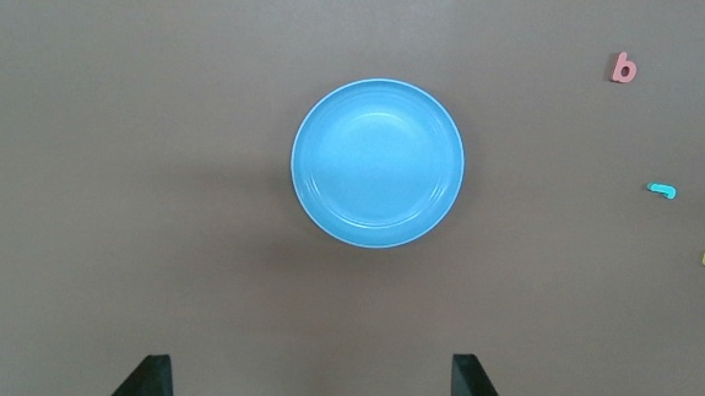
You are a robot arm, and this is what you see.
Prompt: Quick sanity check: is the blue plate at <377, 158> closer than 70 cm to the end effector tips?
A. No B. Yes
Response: B.

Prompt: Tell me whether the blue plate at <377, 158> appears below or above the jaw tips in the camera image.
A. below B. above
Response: B.

